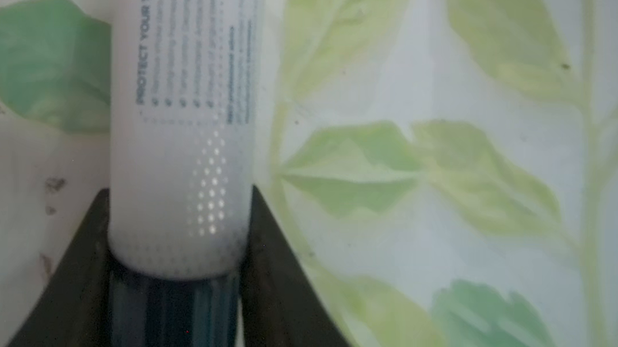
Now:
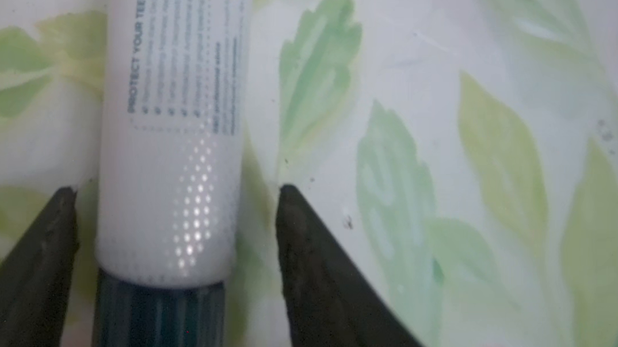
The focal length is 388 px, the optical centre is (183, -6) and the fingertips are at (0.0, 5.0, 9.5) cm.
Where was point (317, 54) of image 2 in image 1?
out of view
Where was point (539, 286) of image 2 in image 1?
out of view
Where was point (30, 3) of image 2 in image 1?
[405, 100]
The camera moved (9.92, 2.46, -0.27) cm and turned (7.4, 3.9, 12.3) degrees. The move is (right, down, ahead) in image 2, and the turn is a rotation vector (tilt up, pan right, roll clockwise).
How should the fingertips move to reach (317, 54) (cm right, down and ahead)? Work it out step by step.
In image 1: out of view, so can't triangulate
Depth by eye ≈ 11.0 cm
Right of the camera = (x - centre x) · depth / focal length = (317 - 183) · 11.0 / 388 = 3.8 cm
Down from the camera = (y - centre y) · depth / focal length = (54 - (-6)) · 11.0 / 388 = 1.7 cm
From the fingertips = (right, down, depth) - fingertips = (3.8, 1.7, 11.0) - (0.0, 5.0, 9.5) = (3.8, -3.3, 1.5) cm
Is that point where the fingertips would close? no
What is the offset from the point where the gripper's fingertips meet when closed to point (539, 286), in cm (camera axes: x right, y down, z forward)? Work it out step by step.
In image 1: out of view, so can't triangulate
Depth by eye ≈ 10.3 cm
Right of the camera ≈ 9.5 cm
Down from the camera ≈ 7.3 cm
From the fingertips = (right, down, depth) - fingertips = (9.5, 7.3, 10.3) - (0.0, 5.0, 9.5) = (9.5, 2.3, 0.8) cm
Is that point where the fingertips would close? no
